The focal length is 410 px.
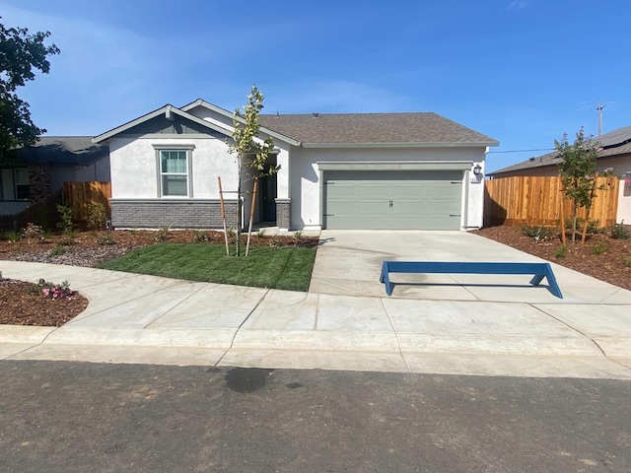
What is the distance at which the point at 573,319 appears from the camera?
611cm

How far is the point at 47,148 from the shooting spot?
68.7 feet

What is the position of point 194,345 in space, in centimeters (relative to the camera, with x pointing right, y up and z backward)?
(-155, -140, -527)

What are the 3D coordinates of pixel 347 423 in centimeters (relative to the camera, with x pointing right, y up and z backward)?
(27, -155, -341)

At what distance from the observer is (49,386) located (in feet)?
13.1

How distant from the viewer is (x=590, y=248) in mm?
11156

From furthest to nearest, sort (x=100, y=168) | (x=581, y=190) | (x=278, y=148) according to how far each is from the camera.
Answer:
(x=100, y=168)
(x=278, y=148)
(x=581, y=190)

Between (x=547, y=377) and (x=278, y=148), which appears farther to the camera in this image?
(x=278, y=148)

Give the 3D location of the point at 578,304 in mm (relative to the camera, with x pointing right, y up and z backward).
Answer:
(4411, -1150, -6887)

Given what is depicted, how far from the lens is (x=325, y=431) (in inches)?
129

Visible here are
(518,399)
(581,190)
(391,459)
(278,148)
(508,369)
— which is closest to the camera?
(391,459)

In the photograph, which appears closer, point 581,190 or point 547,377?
point 547,377

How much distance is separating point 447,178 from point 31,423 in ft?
51.3

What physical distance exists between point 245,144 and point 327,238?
207 inches

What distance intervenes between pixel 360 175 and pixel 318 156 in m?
1.85

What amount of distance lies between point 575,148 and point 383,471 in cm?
1180

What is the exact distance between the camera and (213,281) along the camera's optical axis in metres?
8.27

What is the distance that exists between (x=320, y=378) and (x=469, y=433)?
1.54 meters

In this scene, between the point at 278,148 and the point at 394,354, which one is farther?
the point at 278,148

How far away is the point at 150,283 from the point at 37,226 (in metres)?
9.40

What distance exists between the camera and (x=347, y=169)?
1638 cm

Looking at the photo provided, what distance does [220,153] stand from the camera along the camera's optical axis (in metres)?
15.0

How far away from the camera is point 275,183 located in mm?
18906
